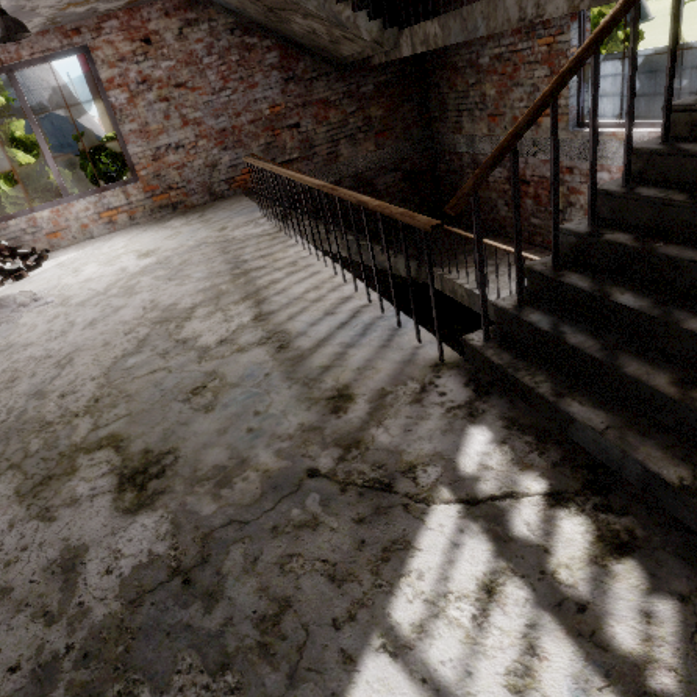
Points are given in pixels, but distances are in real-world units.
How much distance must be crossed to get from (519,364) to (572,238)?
735 millimetres

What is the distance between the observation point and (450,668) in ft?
4.86

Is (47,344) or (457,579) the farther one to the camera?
(47,344)

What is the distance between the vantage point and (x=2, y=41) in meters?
5.51

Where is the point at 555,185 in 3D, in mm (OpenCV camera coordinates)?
(953, -767, 2468)

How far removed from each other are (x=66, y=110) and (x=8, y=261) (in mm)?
86561

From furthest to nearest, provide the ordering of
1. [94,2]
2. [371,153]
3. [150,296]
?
[371,153] > [94,2] > [150,296]

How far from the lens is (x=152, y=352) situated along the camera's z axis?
3799mm

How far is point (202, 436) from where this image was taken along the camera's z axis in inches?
106

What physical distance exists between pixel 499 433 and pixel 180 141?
832 centimetres

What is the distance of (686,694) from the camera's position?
4.45ft

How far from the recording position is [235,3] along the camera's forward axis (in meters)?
7.62

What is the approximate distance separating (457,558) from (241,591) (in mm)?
782

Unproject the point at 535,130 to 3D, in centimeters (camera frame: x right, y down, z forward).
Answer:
(266, -317, 760)

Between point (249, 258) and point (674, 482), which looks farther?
point (249, 258)

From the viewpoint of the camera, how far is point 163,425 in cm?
286

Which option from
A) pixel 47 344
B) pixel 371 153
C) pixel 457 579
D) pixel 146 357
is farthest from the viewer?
pixel 371 153

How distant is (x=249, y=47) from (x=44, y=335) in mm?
6401

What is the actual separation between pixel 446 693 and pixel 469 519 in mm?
615

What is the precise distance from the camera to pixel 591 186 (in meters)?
2.54

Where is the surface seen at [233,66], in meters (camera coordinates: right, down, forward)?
(-2.01, -4.87, 8.44)

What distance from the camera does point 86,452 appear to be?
276 centimetres

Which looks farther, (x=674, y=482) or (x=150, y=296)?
(x=150, y=296)
